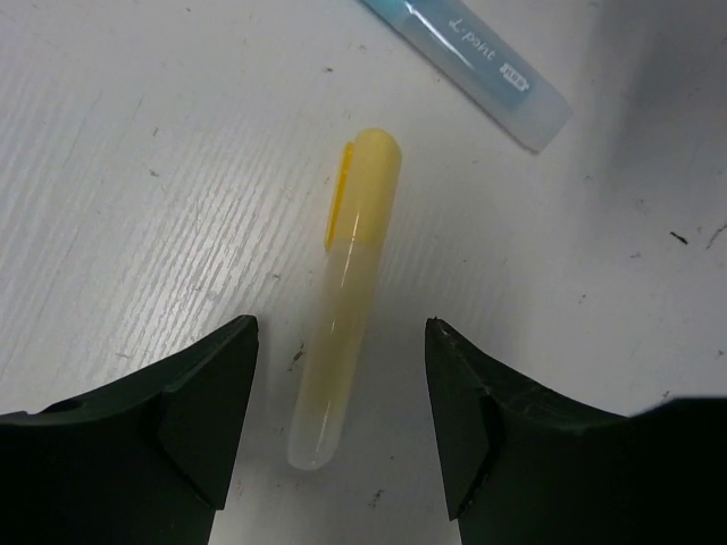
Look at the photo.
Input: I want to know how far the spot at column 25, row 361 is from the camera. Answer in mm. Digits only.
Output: 152
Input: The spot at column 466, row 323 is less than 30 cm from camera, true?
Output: yes
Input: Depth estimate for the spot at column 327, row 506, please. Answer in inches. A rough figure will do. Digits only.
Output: 7
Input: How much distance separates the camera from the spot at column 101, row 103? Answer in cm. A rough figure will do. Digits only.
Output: 16
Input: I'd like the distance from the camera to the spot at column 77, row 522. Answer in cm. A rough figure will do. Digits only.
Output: 6
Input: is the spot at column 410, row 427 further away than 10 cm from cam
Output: yes
